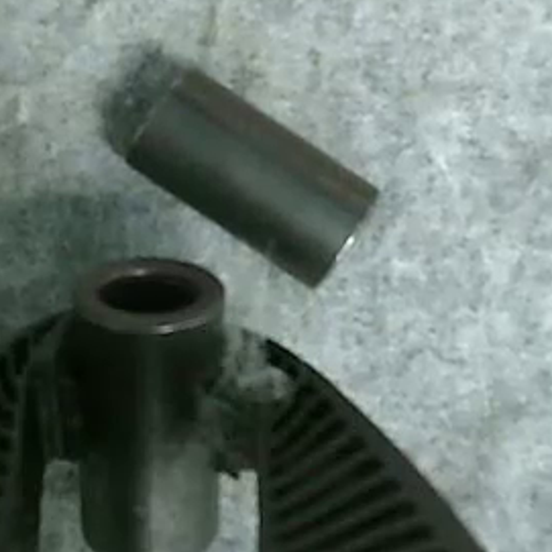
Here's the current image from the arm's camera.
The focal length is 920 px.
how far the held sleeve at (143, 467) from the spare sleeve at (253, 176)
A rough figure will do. approx. 4cm
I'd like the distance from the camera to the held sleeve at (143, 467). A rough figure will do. approx. 11cm
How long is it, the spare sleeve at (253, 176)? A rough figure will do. approx. 3cm
